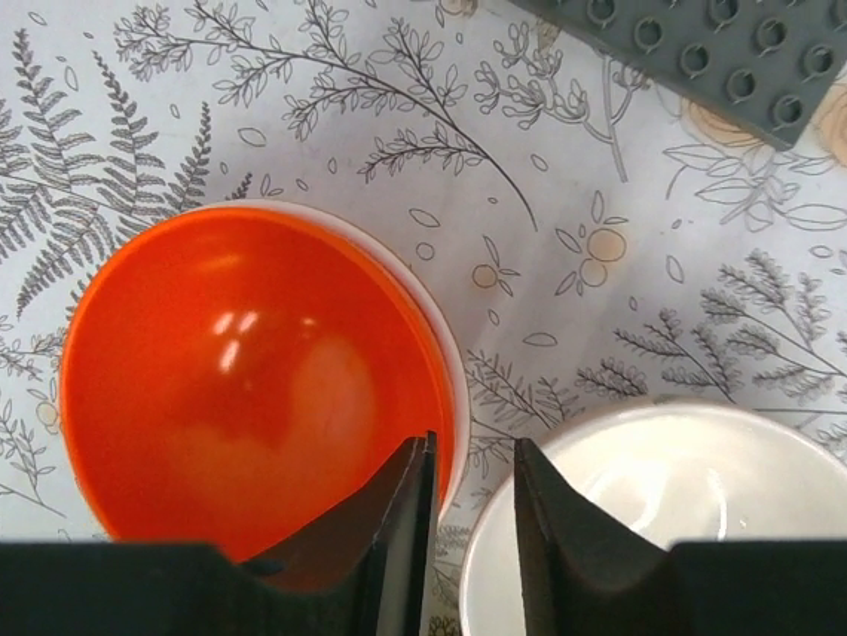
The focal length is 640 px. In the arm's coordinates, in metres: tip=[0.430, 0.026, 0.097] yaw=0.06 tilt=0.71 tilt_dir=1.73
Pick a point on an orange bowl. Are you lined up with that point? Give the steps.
Orange bowl: at (257, 357)
Spot straight below the gripper: (493, 379)
Error right in the picture ≈ -0.076 m
Error up in the picture ≈ 0.011 m
Picture right, in the arm's axes = (cos(yaw), sin(yaw)) = (cos(0.06), sin(0.06)) = (0.998, 0.060)
Picture up, in the arm's axes = (-sin(yaw), cos(yaw)) = (-0.060, 0.998)
Move = error right · picture right + error up · picture up = -0.076 · (0.998, 0.060) + 0.011 · (-0.060, 0.998) = (-0.077, 0.006) m
Goal = tip + move = (0.430, 0.026) + (-0.077, 0.006) = (0.353, 0.032) m
Length of the move = √((-0.077)² + 0.006²) = 0.077 m
Lined up (within 0.02 m)? 0.077 ≥ 0.02, so no
